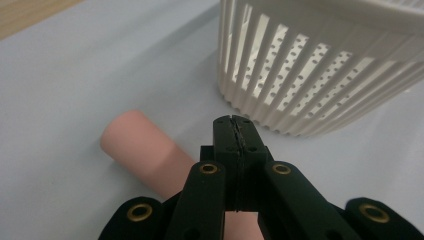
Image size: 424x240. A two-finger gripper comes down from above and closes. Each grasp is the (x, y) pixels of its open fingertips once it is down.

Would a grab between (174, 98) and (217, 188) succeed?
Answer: No

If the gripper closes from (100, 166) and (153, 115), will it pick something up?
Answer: Yes

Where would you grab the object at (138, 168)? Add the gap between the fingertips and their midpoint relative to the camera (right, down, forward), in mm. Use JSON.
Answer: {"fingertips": [[118, 193], [179, 127]], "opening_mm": 52, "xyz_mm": [-37, 23, 131]}

